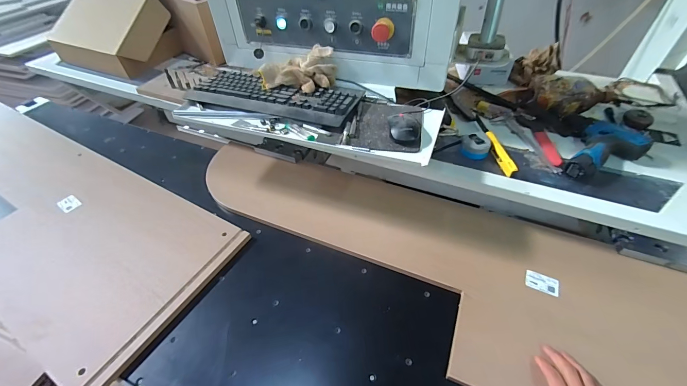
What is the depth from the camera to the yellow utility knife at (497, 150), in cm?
76.9
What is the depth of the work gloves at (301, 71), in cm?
77.6
